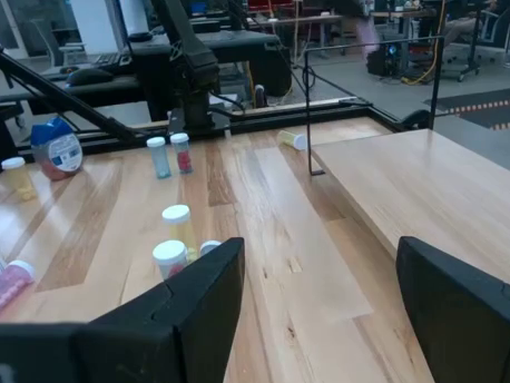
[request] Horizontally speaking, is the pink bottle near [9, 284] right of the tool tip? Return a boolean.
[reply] false
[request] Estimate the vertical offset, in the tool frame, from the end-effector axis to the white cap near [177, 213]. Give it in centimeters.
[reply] 8.8 down
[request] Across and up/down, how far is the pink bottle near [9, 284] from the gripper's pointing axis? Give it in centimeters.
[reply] 28.8 to the left, 15.4 down
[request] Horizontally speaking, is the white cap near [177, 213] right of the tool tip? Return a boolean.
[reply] false
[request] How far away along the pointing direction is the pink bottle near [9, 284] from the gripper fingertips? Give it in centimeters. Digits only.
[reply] 19.9
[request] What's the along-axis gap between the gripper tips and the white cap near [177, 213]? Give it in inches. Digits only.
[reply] 8.9
